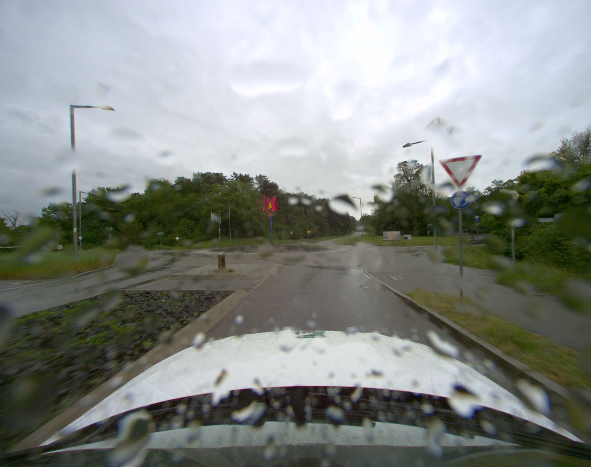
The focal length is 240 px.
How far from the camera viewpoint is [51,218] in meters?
56.9

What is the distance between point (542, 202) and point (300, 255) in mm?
20184

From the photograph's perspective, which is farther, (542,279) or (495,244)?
(495,244)

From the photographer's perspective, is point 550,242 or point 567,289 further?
point 550,242

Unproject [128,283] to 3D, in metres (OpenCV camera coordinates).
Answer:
(-6.16, 1.83, 9.09)

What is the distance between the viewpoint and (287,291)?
7.24 metres

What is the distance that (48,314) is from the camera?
4.61 meters

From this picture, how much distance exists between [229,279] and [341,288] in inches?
175

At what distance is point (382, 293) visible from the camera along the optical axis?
658 centimetres

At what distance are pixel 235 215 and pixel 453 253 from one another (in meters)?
43.2

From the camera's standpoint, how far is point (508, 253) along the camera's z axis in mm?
19235

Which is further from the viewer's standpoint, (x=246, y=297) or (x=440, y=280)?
(x=440, y=280)

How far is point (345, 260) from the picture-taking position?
15948 millimetres

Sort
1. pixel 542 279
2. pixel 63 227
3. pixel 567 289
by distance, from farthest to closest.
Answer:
pixel 63 227 > pixel 542 279 > pixel 567 289

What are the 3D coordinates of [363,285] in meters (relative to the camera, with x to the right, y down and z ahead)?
(2.26, 1.68, 7.82)

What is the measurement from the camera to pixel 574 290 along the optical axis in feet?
20.5

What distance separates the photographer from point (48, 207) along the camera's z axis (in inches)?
2246

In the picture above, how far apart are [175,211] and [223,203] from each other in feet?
72.3

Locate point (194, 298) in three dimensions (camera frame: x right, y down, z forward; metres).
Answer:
(-2.35, 1.50, 5.68)

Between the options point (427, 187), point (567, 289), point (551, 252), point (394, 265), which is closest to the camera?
point (427, 187)

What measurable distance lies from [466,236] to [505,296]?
6205cm

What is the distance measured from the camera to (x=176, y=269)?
1296 centimetres

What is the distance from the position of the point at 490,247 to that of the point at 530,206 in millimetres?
4526
